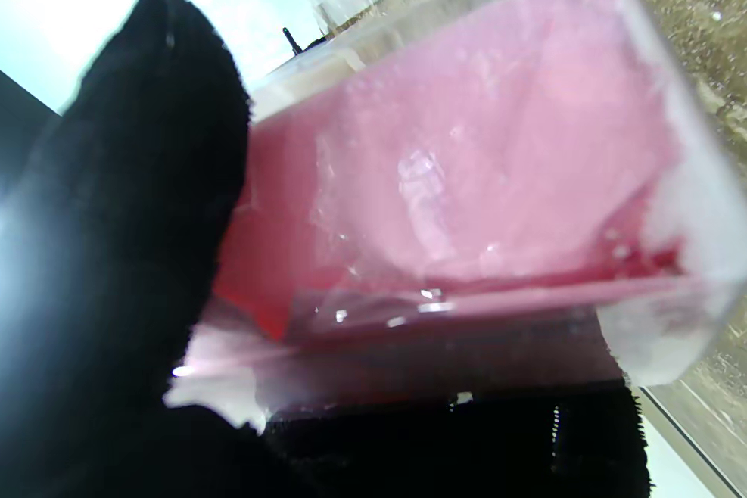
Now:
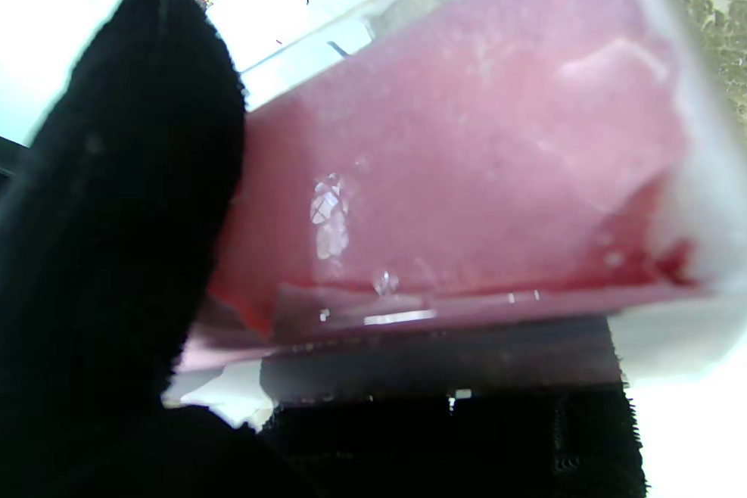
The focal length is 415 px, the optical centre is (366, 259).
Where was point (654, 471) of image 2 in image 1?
hidden
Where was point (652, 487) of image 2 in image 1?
hidden
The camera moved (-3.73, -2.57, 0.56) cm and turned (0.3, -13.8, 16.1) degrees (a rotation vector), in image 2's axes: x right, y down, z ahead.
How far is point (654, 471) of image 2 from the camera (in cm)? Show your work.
Match in image 1: hidden, so can't triangulate
Depth ≈ 44.9 cm
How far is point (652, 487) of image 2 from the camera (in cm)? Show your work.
Match in image 1: hidden, so can't triangulate
Depth ≈ 44.5 cm
